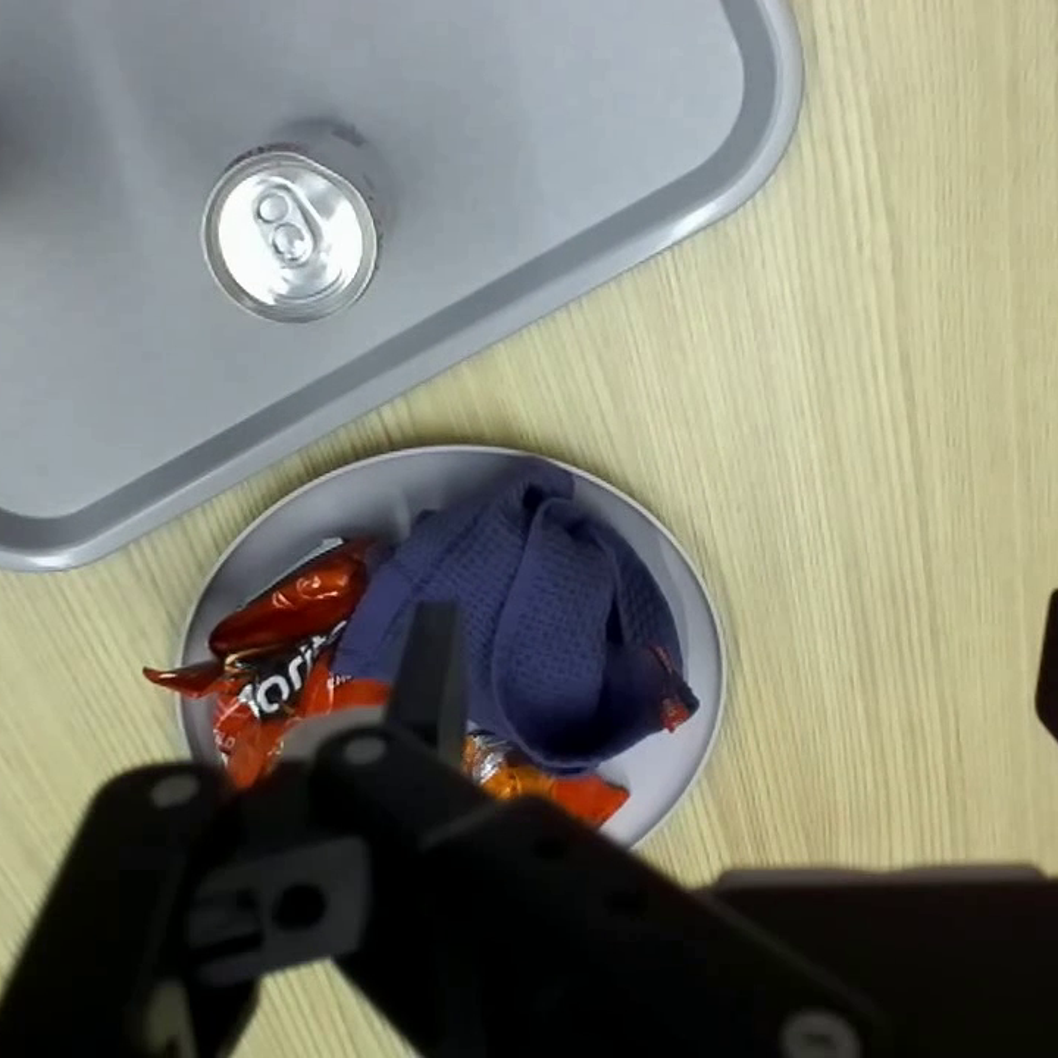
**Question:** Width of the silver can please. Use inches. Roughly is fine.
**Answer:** 2 in

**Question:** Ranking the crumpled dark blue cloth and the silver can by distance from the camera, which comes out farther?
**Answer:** The crumpled dark blue cloth

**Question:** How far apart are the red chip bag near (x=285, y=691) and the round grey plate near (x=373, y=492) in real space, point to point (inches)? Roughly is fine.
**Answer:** 4 in

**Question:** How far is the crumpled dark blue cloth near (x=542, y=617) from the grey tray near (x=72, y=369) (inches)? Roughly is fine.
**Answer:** 9 in

